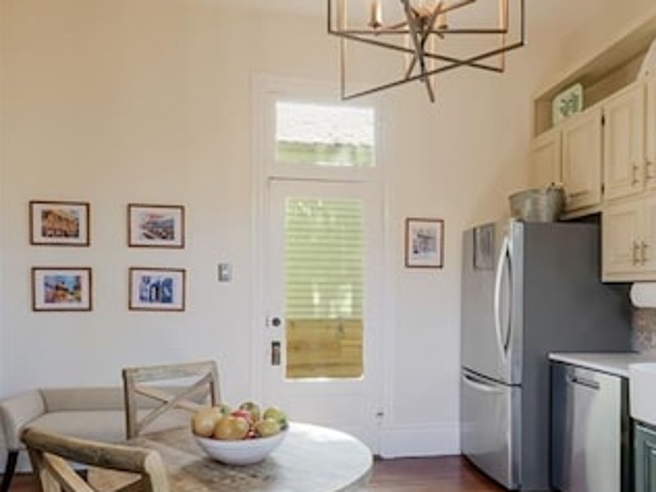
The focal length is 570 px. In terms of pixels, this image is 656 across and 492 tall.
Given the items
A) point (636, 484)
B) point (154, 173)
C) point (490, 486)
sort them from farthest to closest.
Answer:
point (154, 173) > point (490, 486) > point (636, 484)

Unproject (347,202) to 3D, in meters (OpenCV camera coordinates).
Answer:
(0.16, -0.31, 4.22)

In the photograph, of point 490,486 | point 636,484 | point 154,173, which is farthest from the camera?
point 154,173

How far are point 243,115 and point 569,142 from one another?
7.37 ft

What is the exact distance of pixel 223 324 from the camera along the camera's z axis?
4038mm

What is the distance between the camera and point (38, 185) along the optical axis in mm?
3947

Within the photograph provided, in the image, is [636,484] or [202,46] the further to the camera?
[202,46]

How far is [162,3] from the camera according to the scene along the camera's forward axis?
163 inches

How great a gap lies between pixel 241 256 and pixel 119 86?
55.4 inches

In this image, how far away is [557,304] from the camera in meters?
3.37

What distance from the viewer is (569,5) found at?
395cm

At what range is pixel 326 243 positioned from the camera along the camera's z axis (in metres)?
4.17

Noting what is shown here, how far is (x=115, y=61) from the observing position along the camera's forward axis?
4.09 meters

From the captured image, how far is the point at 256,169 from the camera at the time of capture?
163 inches

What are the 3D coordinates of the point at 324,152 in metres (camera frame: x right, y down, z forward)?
(-0.01, -0.67, 4.24)

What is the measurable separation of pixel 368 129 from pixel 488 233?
1.23 m

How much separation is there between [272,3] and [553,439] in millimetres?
3404

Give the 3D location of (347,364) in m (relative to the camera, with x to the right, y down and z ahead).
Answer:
(0.16, 0.88, 4.13)

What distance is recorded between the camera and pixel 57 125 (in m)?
4.00

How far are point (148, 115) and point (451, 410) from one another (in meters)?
3.04

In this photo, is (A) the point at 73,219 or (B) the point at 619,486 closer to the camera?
(B) the point at 619,486

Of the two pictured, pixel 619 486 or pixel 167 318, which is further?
pixel 167 318

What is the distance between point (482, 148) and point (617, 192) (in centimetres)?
130
